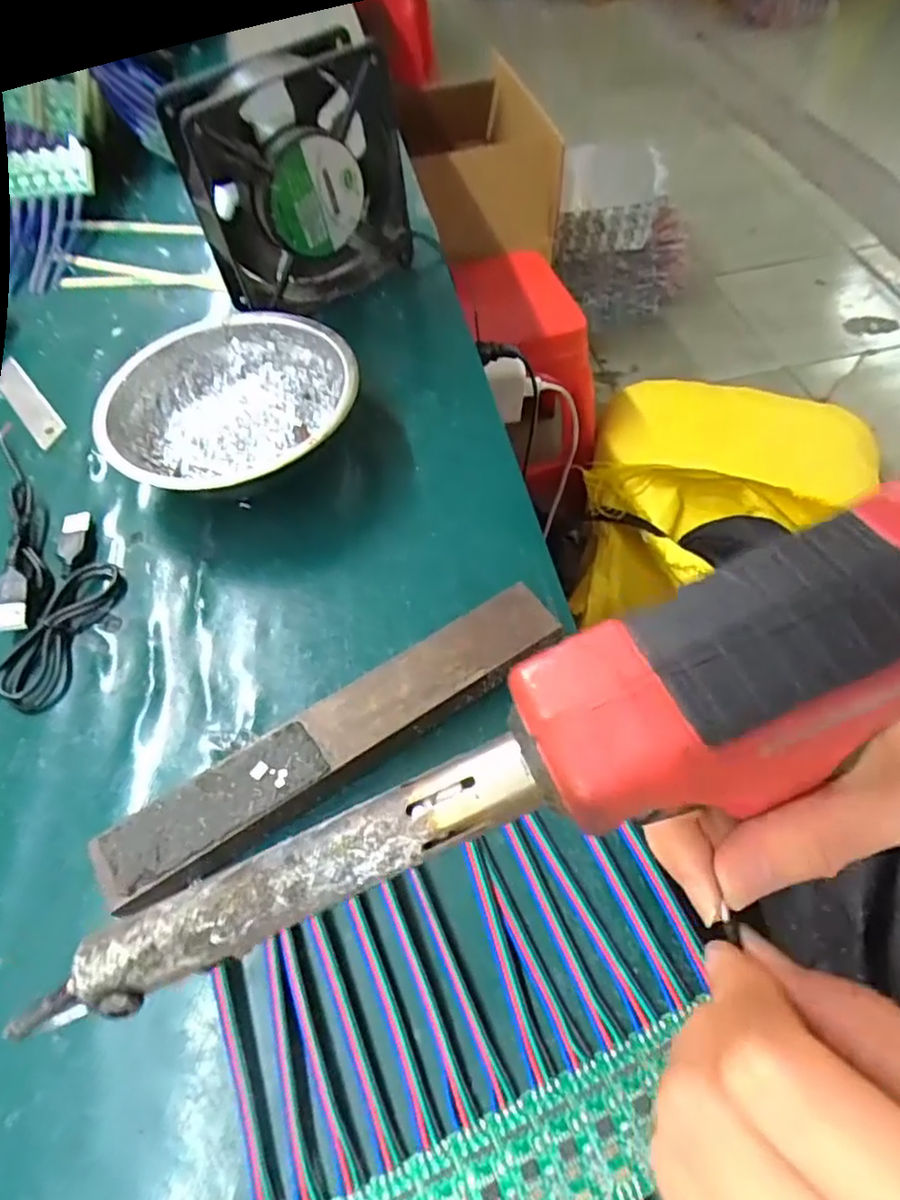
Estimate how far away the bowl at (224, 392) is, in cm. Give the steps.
Opposite edges: (97, 448), (355, 355)
Physical size ~ 15.3 cm
Size in the image = sqrt((355 - 97)**2 + (448 - 355)**2) = 274 px
Focal length ~ 650 px
Depth = focal length * physical size / size in the image = 650 * 15.3 / 274 = 36.3 cm
